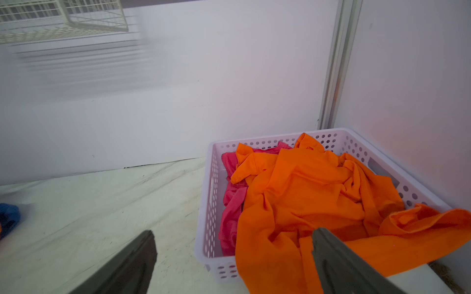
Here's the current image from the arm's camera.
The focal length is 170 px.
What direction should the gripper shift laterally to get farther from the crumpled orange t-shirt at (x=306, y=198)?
left
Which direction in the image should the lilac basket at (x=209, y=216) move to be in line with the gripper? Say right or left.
right
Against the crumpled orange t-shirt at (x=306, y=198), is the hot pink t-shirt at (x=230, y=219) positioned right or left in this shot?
left
